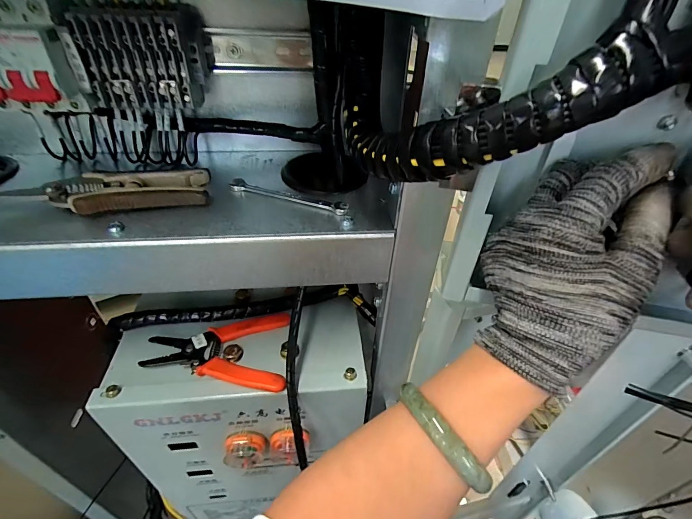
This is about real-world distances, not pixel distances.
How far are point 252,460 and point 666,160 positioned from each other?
17.25 inches

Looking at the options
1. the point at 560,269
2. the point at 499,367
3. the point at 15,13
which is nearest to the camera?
the point at 560,269

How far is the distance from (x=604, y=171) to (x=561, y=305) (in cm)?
6.8

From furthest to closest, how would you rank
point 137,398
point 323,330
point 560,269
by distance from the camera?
point 323,330 > point 137,398 > point 560,269

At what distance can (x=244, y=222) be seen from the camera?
28.5cm

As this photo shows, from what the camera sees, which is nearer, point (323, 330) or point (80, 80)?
point (80, 80)

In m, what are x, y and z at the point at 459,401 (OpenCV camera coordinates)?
(0.066, 0.082, 0.207)

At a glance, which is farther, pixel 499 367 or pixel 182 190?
pixel 182 190

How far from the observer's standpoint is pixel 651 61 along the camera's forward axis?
0.138 metres

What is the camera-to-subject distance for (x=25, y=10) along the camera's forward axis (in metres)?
0.255

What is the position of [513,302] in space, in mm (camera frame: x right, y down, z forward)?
(96, 25, 206)

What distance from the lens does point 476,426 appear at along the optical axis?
0.198 meters

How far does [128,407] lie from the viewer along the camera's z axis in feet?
1.133

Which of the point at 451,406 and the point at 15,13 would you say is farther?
the point at 15,13

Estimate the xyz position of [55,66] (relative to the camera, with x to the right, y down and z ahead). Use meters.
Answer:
(-0.212, -0.141, 0.261)

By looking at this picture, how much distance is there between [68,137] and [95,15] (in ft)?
0.441

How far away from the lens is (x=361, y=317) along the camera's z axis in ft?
1.422

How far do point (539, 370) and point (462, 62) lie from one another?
177mm

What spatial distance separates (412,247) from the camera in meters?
0.293

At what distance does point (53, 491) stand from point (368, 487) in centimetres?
128.8

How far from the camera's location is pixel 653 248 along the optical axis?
18.0 centimetres

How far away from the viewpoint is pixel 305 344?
0.399 metres

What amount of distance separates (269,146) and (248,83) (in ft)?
0.216
